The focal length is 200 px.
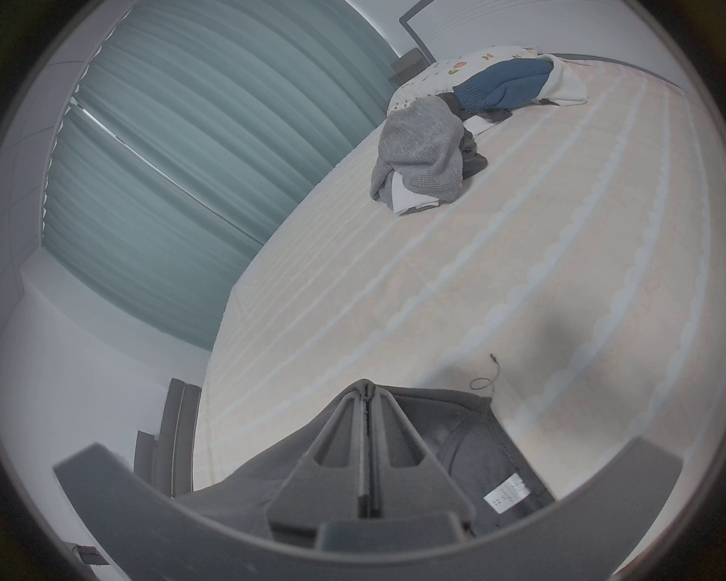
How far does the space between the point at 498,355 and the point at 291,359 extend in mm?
316

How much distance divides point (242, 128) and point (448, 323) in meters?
1.548

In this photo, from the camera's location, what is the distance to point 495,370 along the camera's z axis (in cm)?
13.6

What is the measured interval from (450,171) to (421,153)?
53mm

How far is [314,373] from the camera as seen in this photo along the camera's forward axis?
274mm

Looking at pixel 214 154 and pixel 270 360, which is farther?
pixel 214 154

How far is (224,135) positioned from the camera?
2.887 ft

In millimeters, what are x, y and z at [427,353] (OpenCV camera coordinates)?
(63, 61, 183)

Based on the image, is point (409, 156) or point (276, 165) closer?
point (409, 156)

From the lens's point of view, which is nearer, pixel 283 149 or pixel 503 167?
pixel 503 167

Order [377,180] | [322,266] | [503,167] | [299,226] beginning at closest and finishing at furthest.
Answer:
1. [503,167]
2. [377,180]
3. [322,266]
4. [299,226]

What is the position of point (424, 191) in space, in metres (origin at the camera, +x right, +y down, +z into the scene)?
(0.089, -0.145, 0.260)

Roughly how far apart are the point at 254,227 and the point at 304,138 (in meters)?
0.733

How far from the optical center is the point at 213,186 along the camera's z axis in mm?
1057

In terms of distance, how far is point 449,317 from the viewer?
0.609ft

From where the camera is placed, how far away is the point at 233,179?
3.541 ft

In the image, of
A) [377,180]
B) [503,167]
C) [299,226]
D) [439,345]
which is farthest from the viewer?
[299,226]

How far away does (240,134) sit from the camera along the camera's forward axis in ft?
3.000

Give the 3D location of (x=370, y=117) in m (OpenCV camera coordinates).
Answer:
(0.055, -1.227, 1.094)

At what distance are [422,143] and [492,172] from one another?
111 millimetres

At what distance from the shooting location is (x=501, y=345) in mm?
141

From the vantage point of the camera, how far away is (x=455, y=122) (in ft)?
0.728

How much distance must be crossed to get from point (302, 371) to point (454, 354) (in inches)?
9.17
